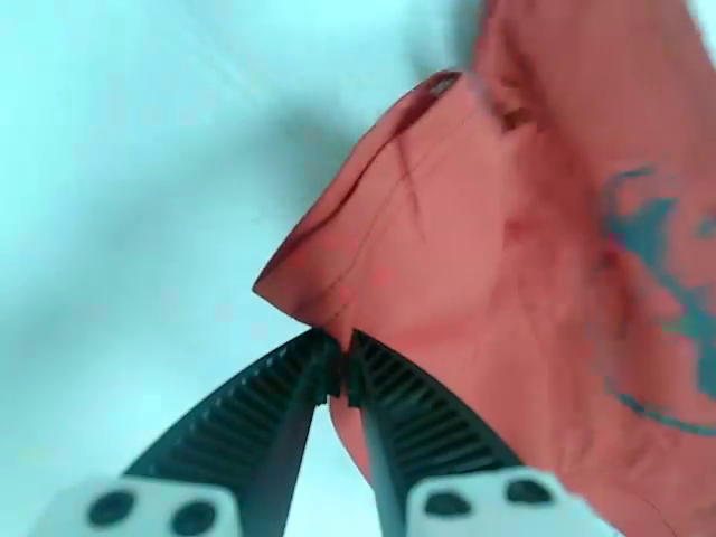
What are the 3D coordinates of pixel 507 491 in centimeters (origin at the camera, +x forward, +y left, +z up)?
(7.6, -2.1, -3.4)

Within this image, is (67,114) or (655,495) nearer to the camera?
(67,114)

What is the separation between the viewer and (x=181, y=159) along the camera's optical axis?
208mm

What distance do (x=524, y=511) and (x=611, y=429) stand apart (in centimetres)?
19.4

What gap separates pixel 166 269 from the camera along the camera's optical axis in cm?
21.1

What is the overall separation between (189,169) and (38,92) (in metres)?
0.064

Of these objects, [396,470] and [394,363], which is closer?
[396,470]

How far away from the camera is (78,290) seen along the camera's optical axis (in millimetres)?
206

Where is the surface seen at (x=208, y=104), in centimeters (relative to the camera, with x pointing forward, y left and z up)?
(20.8, 6.6, 6.8)

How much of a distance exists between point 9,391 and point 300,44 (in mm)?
186

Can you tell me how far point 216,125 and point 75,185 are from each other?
0.061m

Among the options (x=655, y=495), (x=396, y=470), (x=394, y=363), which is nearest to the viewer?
(x=396, y=470)

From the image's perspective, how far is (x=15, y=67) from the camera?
0.647 feet

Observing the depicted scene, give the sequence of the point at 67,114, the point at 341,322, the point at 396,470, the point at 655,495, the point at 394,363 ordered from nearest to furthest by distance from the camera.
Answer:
1. the point at 396,470
2. the point at 394,363
3. the point at 341,322
4. the point at 67,114
5. the point at 655,495

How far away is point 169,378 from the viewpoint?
213 millimetres

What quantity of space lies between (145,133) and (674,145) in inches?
8.71

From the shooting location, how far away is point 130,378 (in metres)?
0.211

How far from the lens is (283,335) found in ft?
0.716

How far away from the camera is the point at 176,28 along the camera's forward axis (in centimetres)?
20.4

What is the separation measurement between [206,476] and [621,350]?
0.208 meters

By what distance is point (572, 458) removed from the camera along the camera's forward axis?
9.20 inches

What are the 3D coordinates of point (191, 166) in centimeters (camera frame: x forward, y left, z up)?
(20.8, 7.3, 4.2)

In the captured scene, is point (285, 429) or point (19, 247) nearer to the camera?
point (285, 429)
